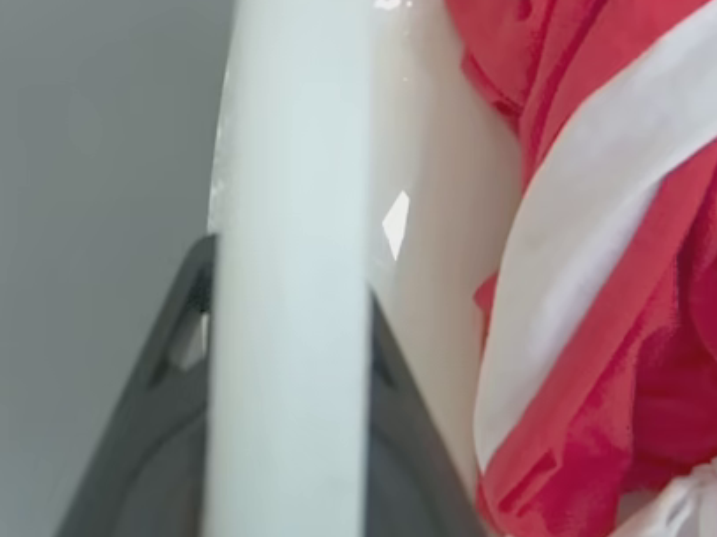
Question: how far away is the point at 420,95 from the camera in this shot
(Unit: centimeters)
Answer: Around 21.0 cm.

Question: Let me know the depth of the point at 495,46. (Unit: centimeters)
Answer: Around 19.5 cm.

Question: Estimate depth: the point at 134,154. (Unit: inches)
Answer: Around 8.3 in.

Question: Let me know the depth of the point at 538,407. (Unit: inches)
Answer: Around 7.2 in.

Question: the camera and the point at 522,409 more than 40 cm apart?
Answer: No.

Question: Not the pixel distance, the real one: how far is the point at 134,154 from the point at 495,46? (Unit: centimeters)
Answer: Around 9.0 cm.

